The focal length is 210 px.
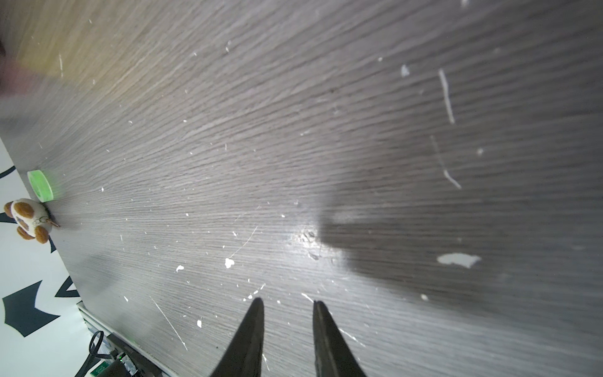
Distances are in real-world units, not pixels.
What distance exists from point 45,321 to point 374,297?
0.777 metres

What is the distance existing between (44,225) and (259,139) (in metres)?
0.528

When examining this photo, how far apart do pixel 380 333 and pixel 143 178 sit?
0.206 metres

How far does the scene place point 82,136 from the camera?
0.737 ft

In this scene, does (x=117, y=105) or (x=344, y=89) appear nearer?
(x=344, y=89)

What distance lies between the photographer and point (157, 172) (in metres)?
0.171

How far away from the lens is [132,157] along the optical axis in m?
0.184

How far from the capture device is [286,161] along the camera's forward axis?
10.7 cm

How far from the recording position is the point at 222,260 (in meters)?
0.161

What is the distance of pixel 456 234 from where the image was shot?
7.9cm

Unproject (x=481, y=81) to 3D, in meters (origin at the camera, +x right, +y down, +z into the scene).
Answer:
(0.059, -0.031, 0.064)

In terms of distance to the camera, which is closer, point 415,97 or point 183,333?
point 415,97

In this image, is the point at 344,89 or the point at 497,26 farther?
the point at 344,89

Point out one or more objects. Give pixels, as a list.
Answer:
- spotted plush (28, 219)

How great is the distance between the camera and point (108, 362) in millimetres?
441

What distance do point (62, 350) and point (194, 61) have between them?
0.786 m

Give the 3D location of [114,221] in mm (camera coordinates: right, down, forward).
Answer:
(-206, 34, 250)

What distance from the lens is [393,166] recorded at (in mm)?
83
